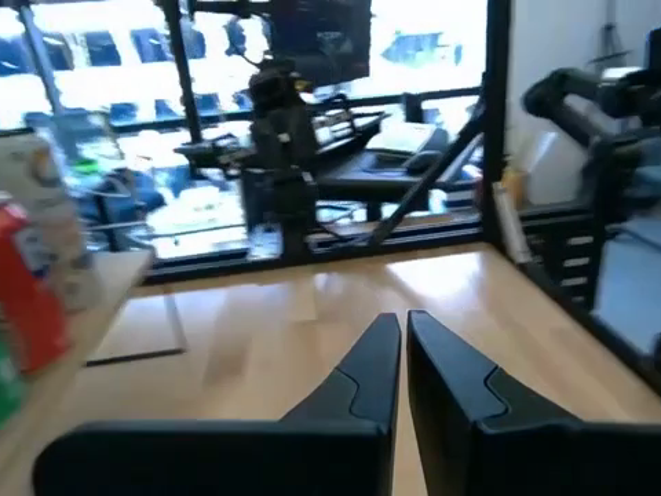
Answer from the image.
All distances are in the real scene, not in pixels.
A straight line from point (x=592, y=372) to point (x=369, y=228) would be 533mm long.
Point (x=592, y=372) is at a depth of 465mm.
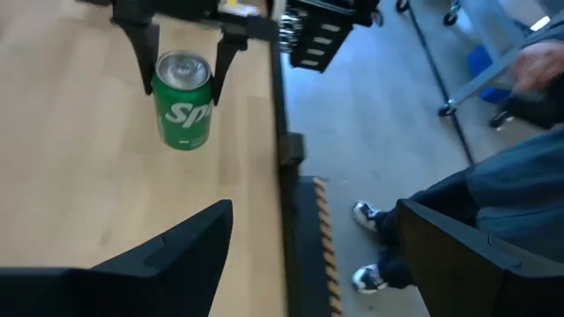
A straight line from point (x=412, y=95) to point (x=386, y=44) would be 493mm long.
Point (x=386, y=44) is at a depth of 2232mm.
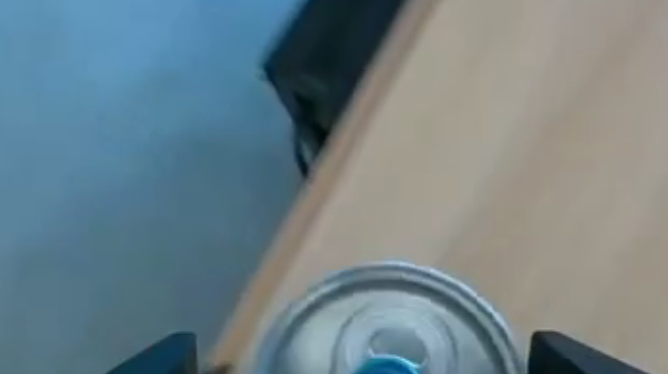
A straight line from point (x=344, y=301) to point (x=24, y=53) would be 1451mm long.
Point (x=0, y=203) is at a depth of 1283mm.
